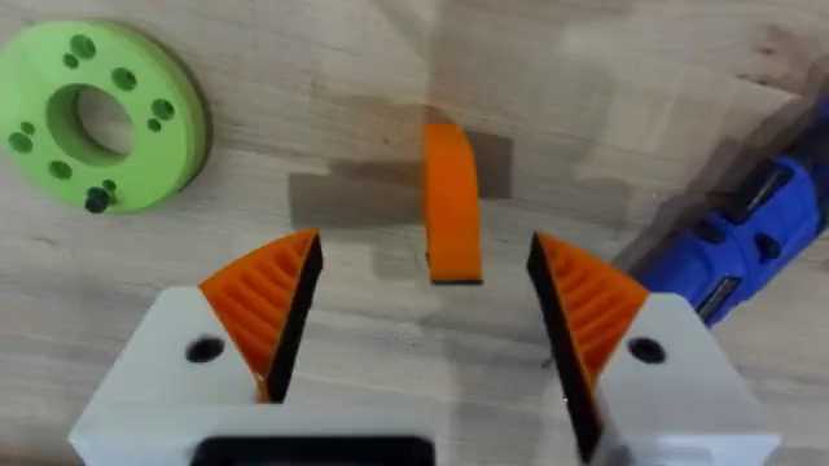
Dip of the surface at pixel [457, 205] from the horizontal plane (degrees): 33
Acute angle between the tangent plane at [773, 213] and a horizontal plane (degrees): 20
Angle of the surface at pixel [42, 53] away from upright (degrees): 88
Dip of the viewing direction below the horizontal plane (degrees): 64
